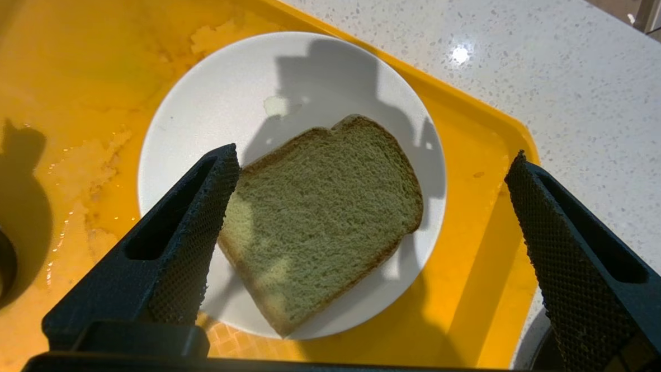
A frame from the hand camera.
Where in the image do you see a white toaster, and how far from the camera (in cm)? not found
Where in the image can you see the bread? (x=321, y=214)
